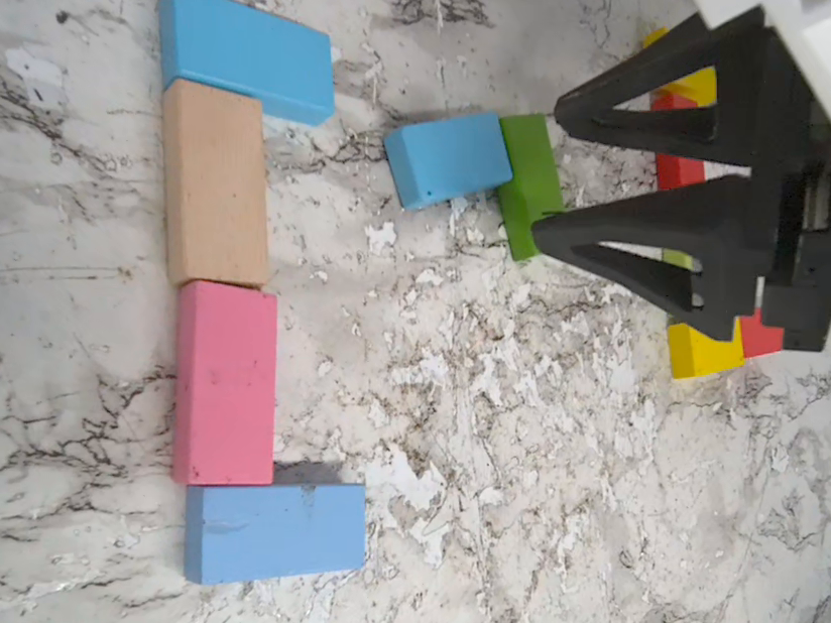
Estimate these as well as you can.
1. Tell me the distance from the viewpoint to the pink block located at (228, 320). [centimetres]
22.0 cm
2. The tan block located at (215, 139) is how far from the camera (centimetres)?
22.3 cm
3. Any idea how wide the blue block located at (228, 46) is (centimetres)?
2.9 cm
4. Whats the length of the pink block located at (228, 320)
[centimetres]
6.0 cm
